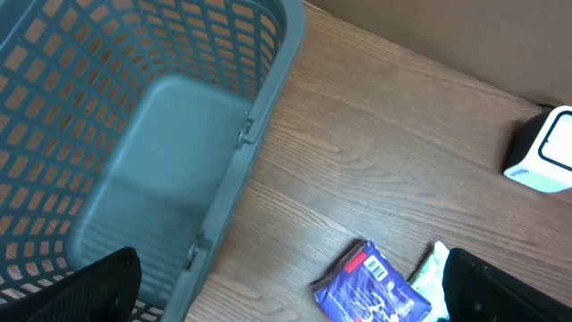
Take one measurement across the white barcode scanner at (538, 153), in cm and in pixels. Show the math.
Real size ~ 12.9 cm
Endpoints: (538, 115), (538, 190)
Apparent size = 190 - 115 = 75 px
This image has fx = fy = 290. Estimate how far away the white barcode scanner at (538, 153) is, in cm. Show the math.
Distance from the camera = focal length * real size / apparent size = 290 * 12.9 / 75 = 49.9 cm
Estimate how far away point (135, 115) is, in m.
0.513
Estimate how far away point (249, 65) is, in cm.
40.4
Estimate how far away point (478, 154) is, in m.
0.533
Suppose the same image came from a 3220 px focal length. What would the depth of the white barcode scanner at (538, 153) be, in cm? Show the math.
Distance from the camera = focal length * real size / apparent size = 3220 * 12.9 / 75 = 553.8 cm
